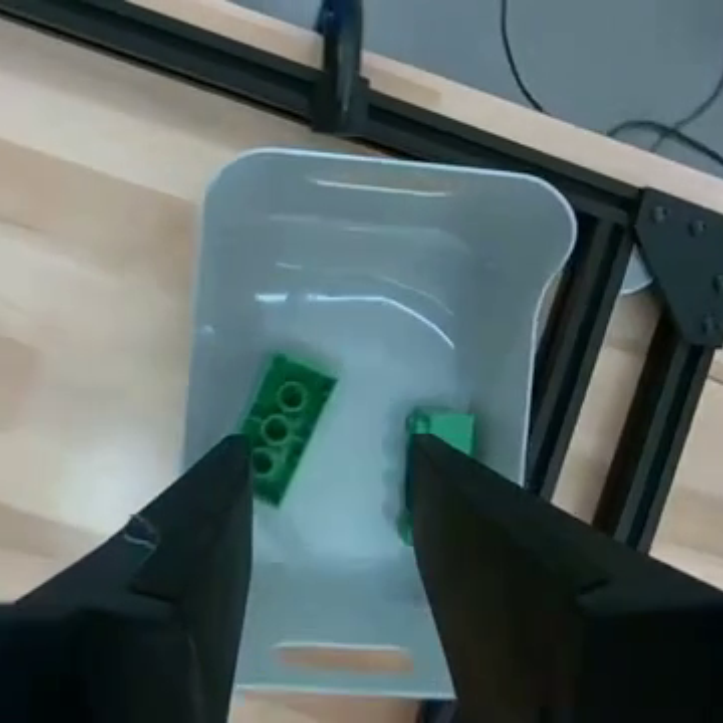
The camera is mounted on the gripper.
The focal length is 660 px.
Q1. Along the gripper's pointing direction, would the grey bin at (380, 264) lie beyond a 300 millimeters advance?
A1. Nope

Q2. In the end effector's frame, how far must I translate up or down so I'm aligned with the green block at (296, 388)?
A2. Down 58 millimeters

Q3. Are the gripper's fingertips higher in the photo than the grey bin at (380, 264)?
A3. Nope

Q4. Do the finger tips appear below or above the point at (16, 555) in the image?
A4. Above

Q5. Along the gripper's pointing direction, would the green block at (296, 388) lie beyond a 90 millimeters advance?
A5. Yep

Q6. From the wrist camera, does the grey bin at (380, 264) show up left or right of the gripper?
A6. right

